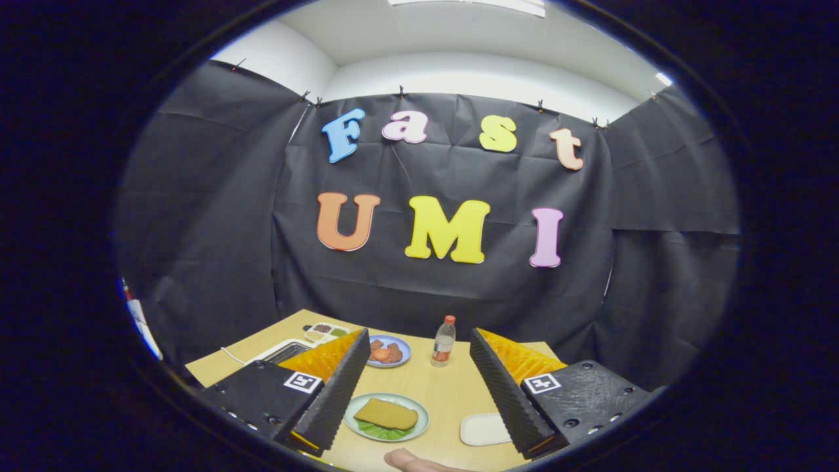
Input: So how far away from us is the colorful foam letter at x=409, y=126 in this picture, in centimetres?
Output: 92.0 cm.
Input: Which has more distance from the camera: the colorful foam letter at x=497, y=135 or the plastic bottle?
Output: The colorful foam letter.
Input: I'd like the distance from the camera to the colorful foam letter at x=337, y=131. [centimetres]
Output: 93.4 cm.
